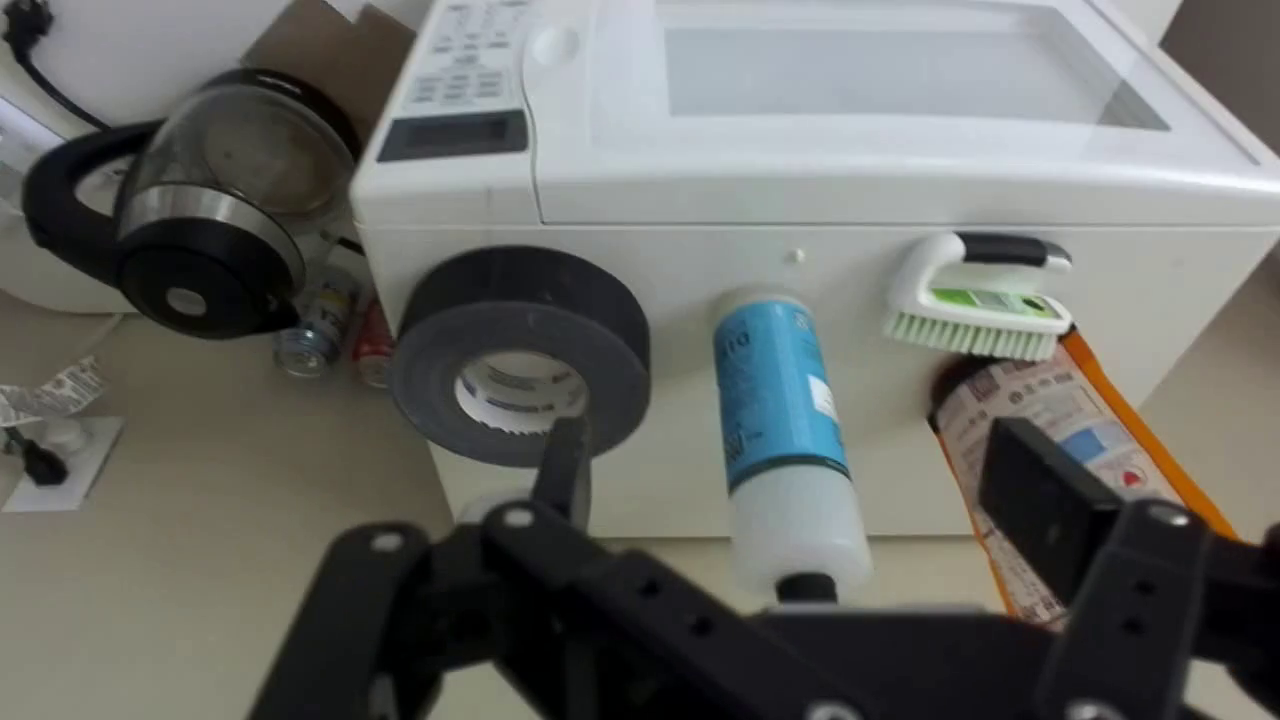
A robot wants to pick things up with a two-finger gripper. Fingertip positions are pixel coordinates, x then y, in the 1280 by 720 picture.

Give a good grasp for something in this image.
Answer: [[705, 539], [887, 517]]

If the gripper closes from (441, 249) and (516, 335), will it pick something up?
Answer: Yes

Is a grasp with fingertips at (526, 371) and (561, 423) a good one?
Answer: Yes

